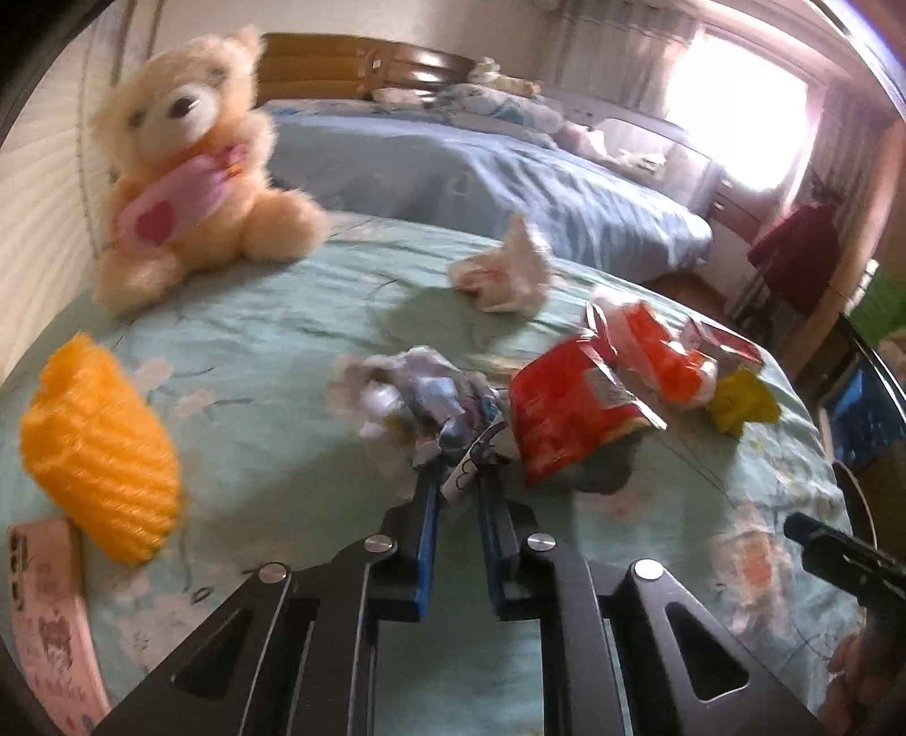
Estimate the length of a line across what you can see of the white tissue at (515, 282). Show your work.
Physical span ≈ 5.3 cm
Edges: (489, 250), (538, 310)
Span in the image = √((538 − 489)² + (310 − 250)²) = 77 px
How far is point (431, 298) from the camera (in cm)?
23.8
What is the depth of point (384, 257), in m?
0.27
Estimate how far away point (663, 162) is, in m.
1.39
